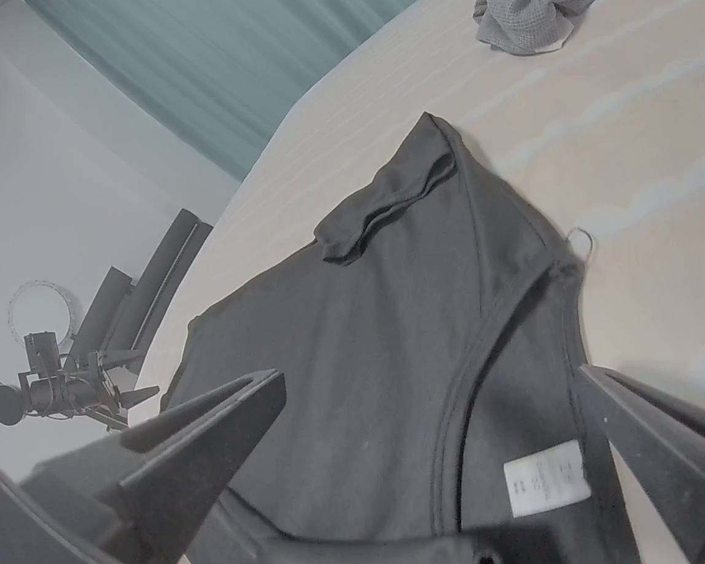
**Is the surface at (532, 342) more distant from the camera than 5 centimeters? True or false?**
true

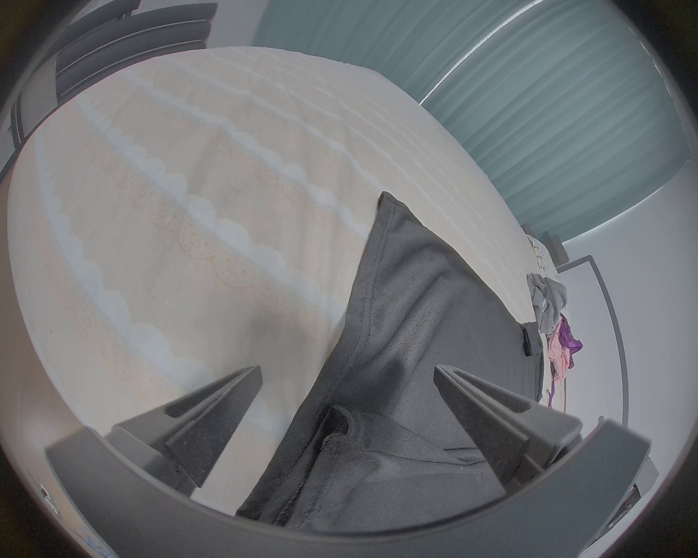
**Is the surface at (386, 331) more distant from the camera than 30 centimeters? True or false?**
false

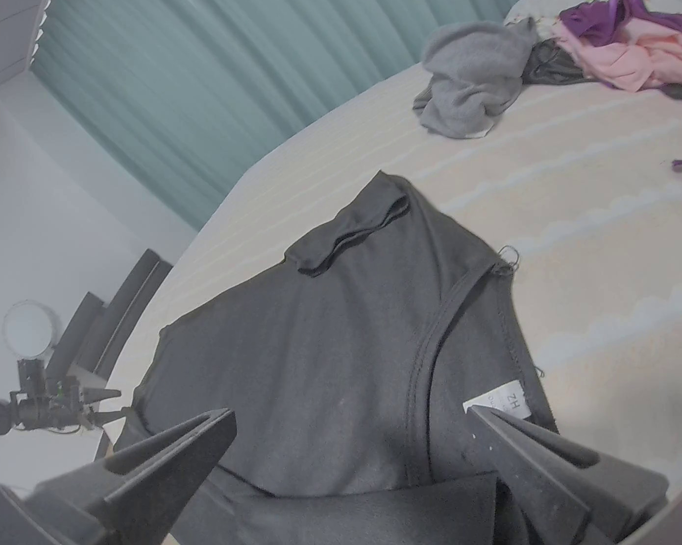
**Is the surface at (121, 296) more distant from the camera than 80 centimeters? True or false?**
true

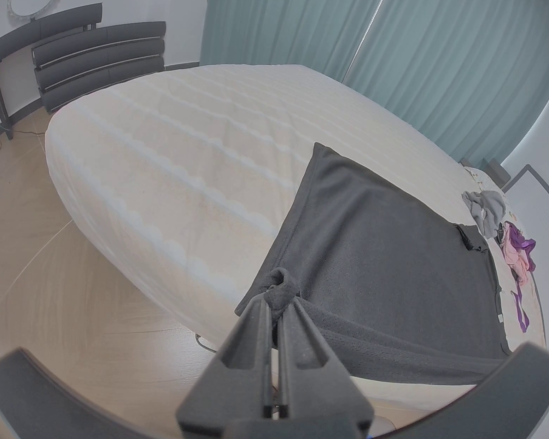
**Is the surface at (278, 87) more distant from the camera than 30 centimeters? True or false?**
true

